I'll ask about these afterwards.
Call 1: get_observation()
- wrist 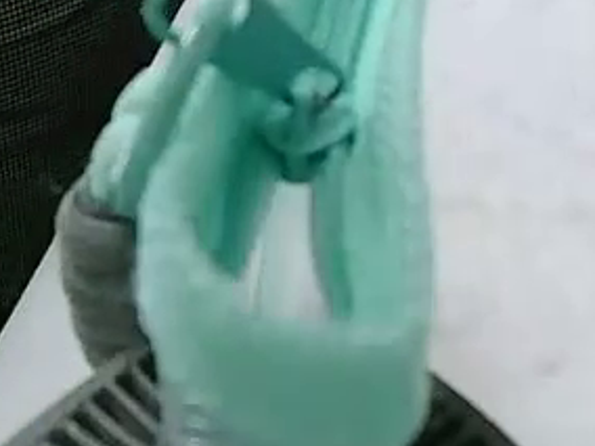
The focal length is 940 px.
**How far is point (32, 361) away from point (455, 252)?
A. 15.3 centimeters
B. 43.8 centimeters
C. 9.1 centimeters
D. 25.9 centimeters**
D.

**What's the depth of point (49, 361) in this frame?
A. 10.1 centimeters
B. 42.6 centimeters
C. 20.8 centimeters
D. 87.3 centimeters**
B.

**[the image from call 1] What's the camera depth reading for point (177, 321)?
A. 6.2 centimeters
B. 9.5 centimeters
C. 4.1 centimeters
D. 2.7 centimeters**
B.

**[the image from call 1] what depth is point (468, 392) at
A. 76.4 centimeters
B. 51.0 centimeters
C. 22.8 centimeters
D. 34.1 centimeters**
C.

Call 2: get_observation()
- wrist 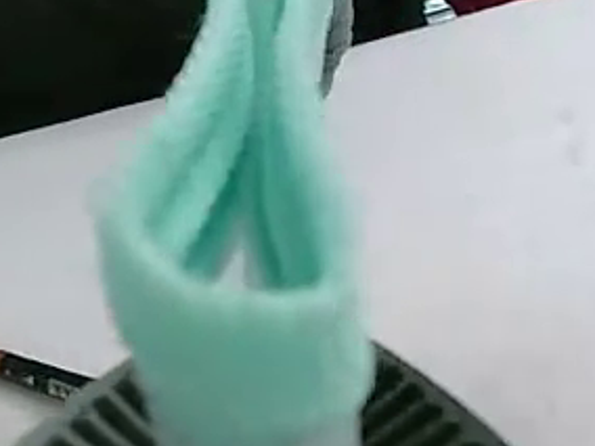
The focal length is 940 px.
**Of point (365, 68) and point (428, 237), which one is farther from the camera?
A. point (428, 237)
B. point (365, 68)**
B.

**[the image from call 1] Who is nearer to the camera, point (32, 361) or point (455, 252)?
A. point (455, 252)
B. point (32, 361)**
A.

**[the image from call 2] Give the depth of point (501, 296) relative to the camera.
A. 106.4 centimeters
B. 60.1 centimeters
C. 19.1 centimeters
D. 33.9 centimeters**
D.

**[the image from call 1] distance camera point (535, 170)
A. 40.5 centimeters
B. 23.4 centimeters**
B.

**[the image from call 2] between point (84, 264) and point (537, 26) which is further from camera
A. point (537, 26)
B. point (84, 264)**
A.

